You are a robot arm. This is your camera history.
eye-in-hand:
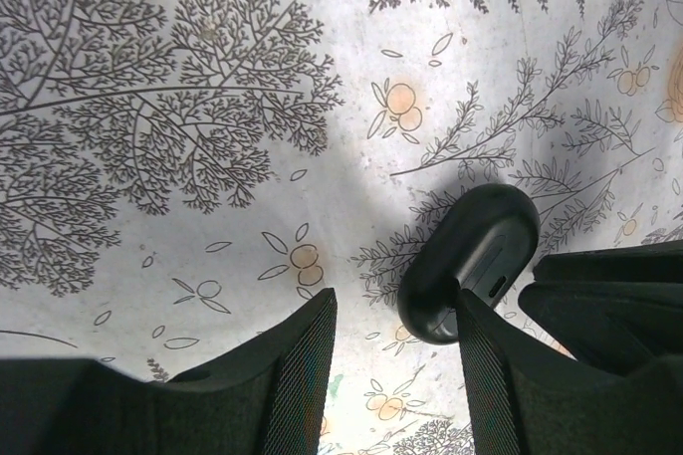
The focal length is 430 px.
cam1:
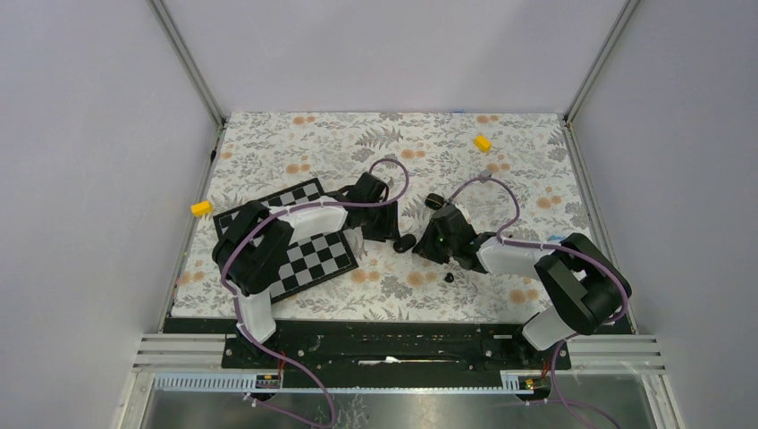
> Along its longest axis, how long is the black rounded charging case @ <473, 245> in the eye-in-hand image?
around 66 mm
